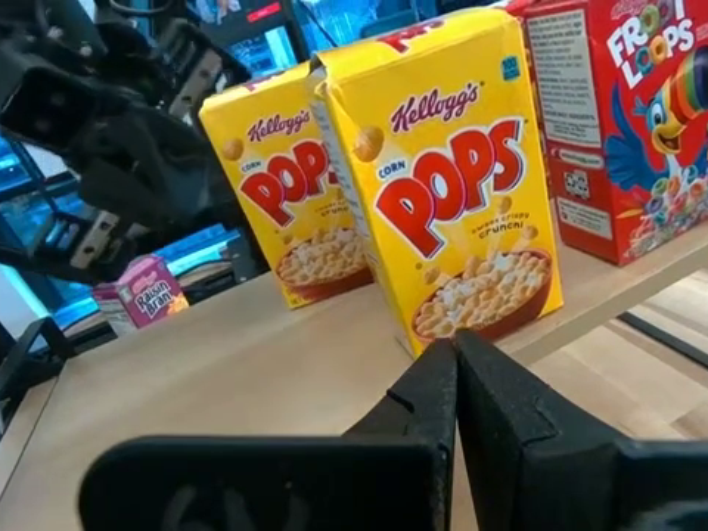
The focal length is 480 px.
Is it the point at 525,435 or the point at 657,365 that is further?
the point at 657,365

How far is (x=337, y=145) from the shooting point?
16.4 cm

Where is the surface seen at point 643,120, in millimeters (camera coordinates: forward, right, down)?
(195, 126, -63)

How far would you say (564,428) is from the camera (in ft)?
0.196

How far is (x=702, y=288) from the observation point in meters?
0.402

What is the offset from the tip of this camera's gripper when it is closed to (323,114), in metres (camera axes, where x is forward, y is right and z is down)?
(0.055, -0.033, -0.069)

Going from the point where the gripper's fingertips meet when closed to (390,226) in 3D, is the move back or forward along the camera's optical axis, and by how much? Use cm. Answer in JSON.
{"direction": "forward", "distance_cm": 6.5}

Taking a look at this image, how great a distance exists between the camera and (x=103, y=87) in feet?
1.044

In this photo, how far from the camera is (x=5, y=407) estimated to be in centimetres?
61.5

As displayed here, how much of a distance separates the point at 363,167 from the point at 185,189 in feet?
0.579

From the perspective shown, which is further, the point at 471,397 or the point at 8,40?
the point at 8,40

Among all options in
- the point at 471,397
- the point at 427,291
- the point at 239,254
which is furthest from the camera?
the point at 239,254

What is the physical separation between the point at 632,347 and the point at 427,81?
32.6 cm

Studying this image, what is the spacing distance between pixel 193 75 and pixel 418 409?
31.4 cm

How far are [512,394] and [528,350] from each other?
0.139 m

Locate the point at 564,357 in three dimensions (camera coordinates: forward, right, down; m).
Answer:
(0.393, 0.180, 0.079)

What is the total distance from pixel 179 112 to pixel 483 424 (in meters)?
0.309

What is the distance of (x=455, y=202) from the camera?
17.6 centimetres

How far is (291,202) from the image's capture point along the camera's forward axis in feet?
0.872

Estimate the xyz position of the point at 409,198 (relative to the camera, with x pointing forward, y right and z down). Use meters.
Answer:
(0.171, 0.020, -0.024)

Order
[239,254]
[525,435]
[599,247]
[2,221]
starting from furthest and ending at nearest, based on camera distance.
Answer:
1. [2,221]
2. [239,254]
3. [599,247]
4. [525,435]

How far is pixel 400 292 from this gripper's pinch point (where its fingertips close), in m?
0.076

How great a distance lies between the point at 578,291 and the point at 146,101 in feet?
0.941

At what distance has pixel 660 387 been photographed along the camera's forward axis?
33.1 cm

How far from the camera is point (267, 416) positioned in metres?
0.219

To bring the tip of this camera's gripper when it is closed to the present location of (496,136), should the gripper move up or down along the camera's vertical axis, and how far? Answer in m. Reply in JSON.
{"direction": "up", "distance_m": 0.066}

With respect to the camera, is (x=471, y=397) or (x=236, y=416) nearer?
(x=471, y=397)
